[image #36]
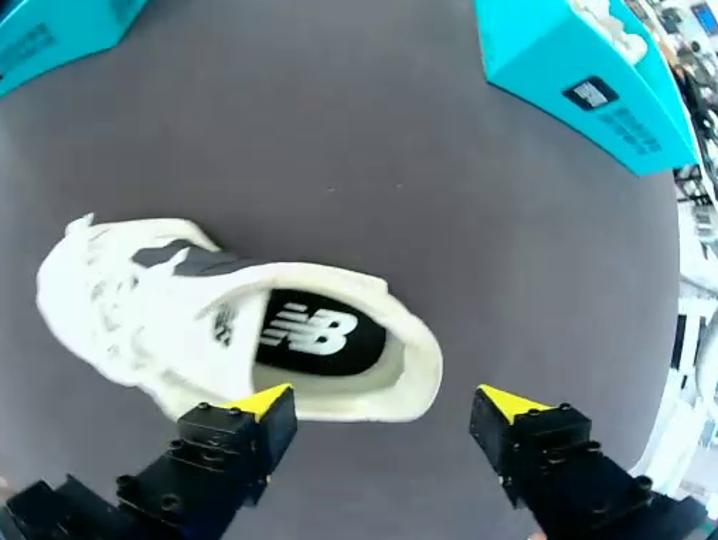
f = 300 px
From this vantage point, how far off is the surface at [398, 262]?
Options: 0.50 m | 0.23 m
0.23 m
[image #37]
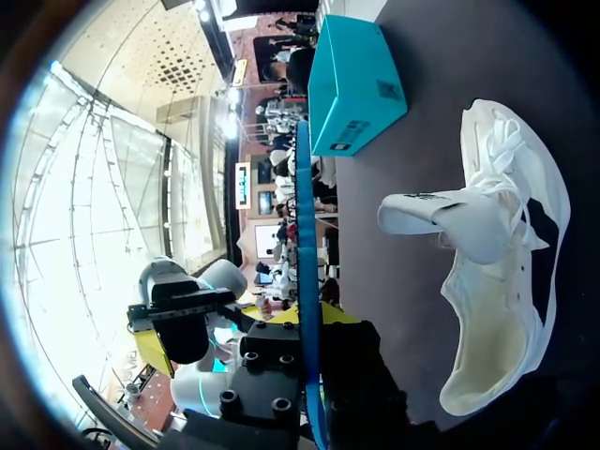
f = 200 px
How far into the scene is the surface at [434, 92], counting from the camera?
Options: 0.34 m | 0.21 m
0.21 m
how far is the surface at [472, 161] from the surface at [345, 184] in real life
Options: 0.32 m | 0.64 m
0.64 m
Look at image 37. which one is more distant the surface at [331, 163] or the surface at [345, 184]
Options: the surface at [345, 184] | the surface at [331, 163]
the surface at [331, 163]
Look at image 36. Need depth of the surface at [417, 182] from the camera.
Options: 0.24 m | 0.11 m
0.24 m
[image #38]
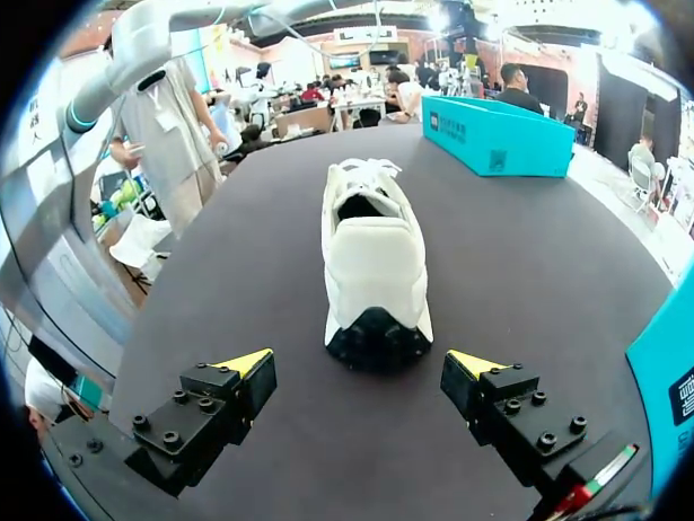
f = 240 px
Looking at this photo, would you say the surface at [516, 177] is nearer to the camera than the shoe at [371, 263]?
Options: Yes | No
No
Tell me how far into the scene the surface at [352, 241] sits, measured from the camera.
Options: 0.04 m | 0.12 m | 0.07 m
0.12 m
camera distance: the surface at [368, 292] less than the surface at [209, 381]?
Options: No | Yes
No
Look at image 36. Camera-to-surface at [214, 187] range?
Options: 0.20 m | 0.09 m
0.20 m
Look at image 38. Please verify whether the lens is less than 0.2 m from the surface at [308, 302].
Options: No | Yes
No
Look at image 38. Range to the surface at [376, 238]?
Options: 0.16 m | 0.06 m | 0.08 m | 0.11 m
0.11 m
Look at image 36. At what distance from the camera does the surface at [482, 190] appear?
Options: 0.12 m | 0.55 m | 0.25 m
0.25 m
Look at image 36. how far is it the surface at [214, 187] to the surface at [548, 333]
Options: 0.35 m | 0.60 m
0.35 m
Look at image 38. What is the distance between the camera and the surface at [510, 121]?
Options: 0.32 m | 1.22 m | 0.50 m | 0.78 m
0.32 m
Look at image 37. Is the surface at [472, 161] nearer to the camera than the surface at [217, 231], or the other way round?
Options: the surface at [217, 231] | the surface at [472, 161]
the surface at [472, 161]
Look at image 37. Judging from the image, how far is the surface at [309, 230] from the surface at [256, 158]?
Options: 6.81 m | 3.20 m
6.81 m
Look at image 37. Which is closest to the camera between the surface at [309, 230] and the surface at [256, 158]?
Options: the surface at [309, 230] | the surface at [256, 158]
the surface at [309, 230]
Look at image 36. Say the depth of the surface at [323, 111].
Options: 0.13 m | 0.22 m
0.22 m
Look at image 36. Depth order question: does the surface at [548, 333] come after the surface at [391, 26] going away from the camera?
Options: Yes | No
Yes
